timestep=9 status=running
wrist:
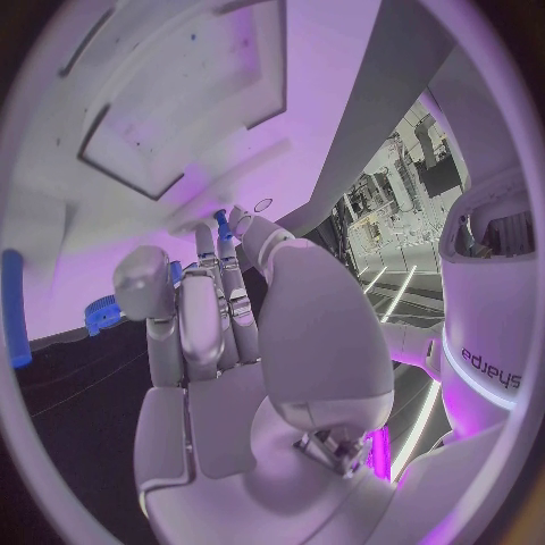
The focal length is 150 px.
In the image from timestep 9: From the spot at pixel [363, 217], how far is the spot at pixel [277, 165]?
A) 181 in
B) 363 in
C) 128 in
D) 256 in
C
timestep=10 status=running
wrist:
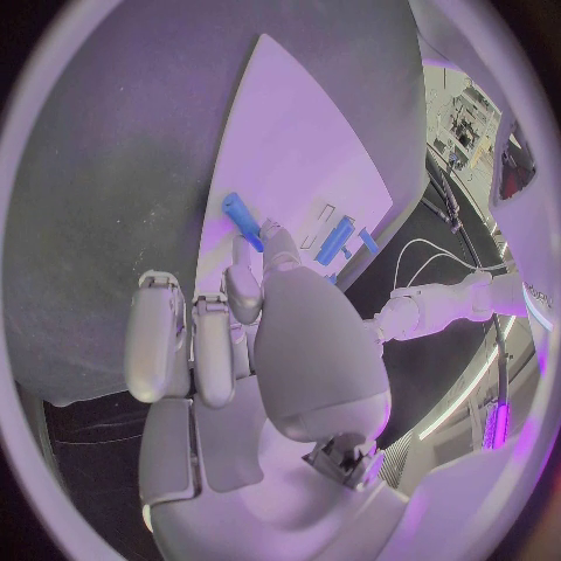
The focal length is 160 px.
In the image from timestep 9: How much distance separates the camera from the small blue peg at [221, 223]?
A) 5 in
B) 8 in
A
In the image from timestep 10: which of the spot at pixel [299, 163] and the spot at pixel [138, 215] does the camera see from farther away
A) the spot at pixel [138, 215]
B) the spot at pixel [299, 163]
B
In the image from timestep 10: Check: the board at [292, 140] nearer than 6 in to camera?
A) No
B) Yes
B
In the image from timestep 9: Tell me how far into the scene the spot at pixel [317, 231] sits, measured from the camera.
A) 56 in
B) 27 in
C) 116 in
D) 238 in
B
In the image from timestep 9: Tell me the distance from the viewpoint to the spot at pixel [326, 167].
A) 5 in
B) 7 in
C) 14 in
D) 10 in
B
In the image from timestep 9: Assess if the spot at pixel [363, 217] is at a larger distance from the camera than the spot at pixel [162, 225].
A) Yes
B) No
A
